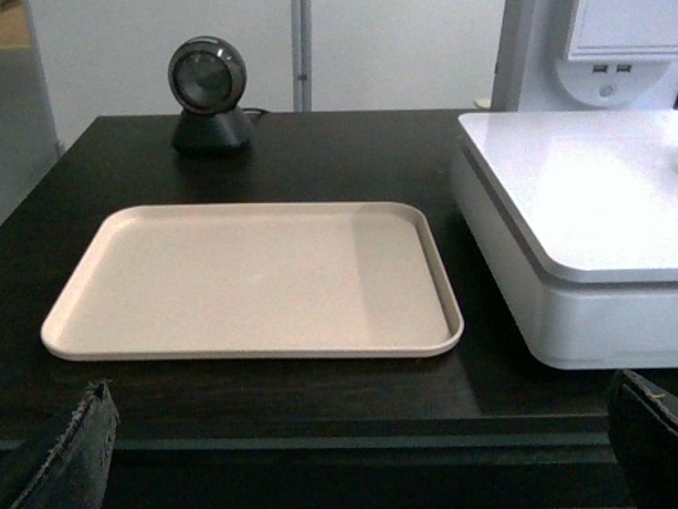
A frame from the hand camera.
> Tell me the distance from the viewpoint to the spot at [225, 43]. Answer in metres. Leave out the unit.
0.719
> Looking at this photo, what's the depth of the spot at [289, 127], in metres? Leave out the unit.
0.829
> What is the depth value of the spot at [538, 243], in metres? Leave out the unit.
0.391
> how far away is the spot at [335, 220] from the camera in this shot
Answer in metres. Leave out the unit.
0.592
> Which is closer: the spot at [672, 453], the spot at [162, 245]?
spot at [672, 453]
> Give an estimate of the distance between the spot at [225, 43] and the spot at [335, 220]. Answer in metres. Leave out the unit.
0.284
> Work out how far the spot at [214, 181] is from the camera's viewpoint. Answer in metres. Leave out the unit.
0.678
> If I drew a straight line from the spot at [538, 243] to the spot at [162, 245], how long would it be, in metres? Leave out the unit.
0.330
